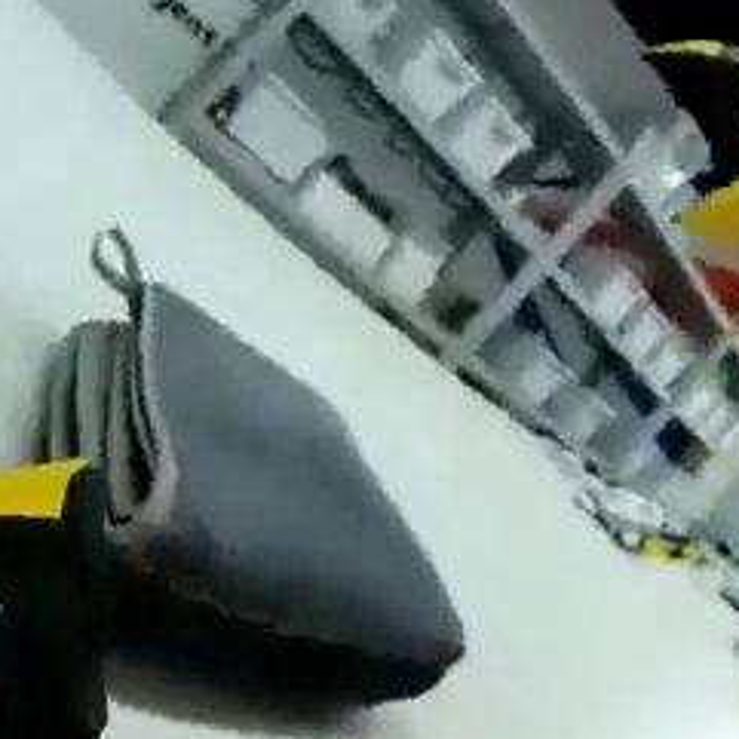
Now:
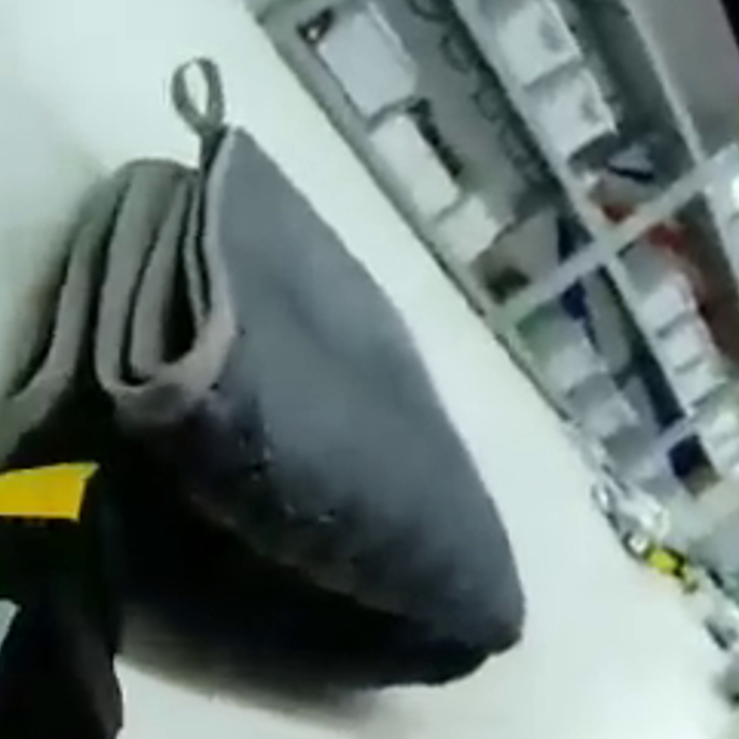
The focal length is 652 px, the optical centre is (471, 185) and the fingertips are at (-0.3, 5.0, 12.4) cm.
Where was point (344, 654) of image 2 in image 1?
[314, 680]
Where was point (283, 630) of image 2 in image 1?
[255, 661]
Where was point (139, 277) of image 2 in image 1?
[104, 433]
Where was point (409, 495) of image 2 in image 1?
[347, 560]
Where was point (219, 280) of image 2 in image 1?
[159, 426]
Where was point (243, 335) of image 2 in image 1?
[184, 468]
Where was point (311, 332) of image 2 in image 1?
[241, 445]
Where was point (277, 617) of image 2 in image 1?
[248, 650]
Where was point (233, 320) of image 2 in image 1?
[174, 458]
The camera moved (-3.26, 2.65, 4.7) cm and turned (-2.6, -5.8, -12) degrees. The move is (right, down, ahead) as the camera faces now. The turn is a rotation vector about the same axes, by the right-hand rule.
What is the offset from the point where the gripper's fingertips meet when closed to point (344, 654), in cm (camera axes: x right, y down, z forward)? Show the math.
In image 1: (314, 680)
Lens distortion: too large to triangulate
Depth ≈ 14.6 cm
Right of the camera ≈ -3.6 cm
Down from the camera ≈ 13.2 cm
From the fingertips = (right, down, depth) - fingertips = (-3.6, 13.2, 14.6) - (-0.3, 5.0, 12.4) = (-3.3, 8.2, 2.2) cm
Is that point where the fingertips would close? no
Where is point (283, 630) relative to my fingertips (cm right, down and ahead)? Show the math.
In image 1: (255, 661)
Lens distortion: too large to triangulate
Depth ≈ 13.7 cm
Right of the camera ≈ -5.0 cm
Down from the camera ≈ 11.7 cm
From the fingertips = (right, down, depth) - fingertips = (-5.0, 11.7, 13.7) - (-0.3, 5.0, 12.4) = (-4.7, 6.7, 1.3) cm
Is that point where the fingertips would close? no
